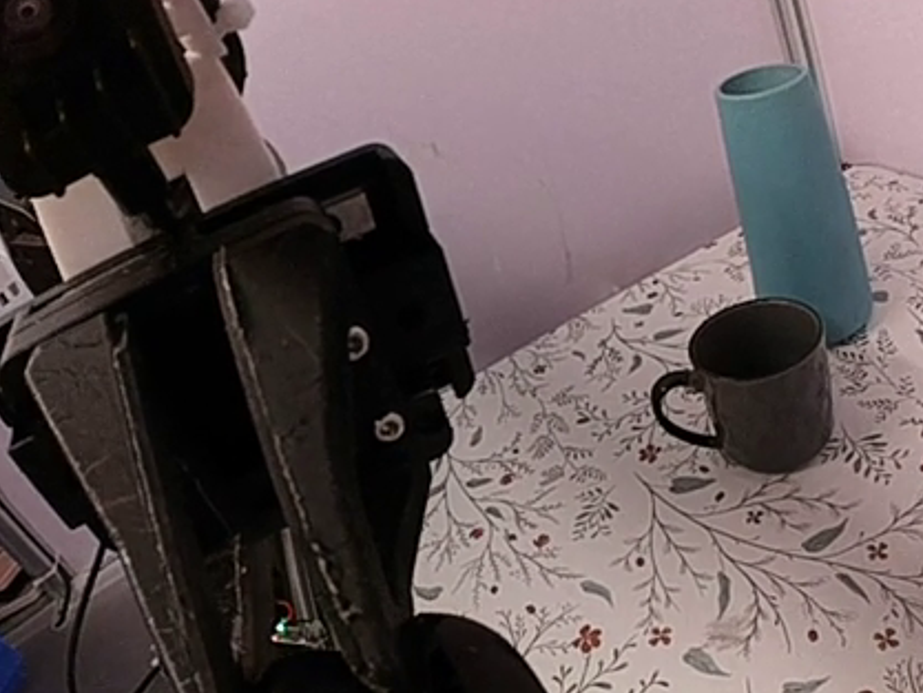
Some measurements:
* **straight-line distance the grey mug at pixel (771, 395) to the teal cup at pixel (791, 191):** 159 mm
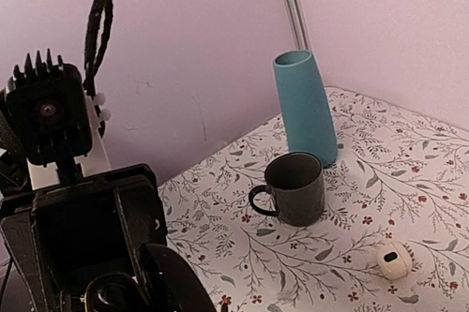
* **straight-line distance the teal vase at pixel (302, 96) to the grey mug at pixel (296, 199):** 172 mm
